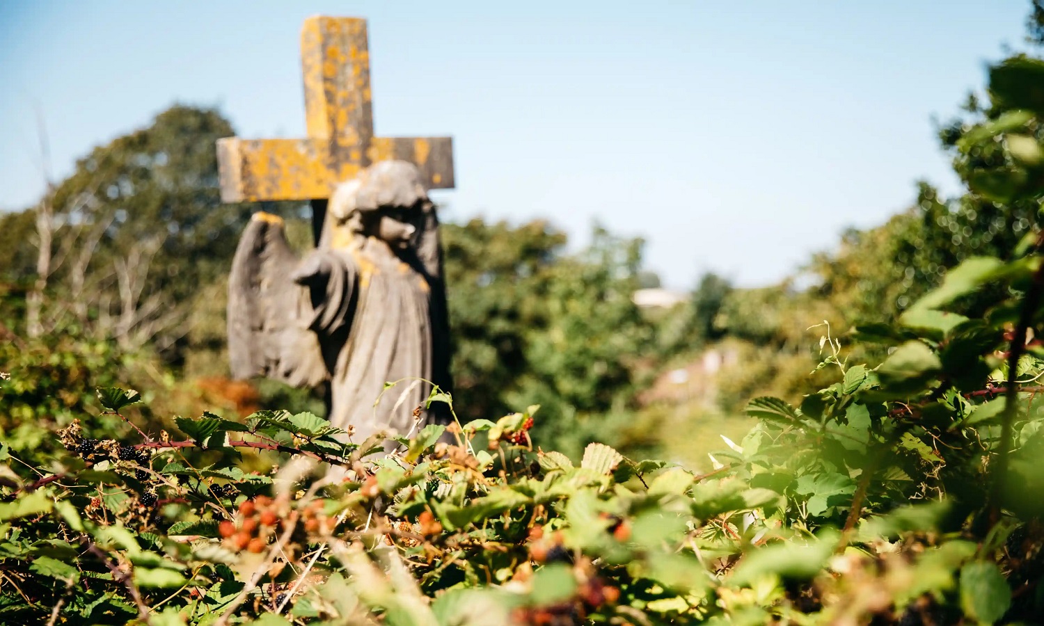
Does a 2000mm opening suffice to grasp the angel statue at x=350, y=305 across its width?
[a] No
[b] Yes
b
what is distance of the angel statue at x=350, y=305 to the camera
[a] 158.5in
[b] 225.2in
a
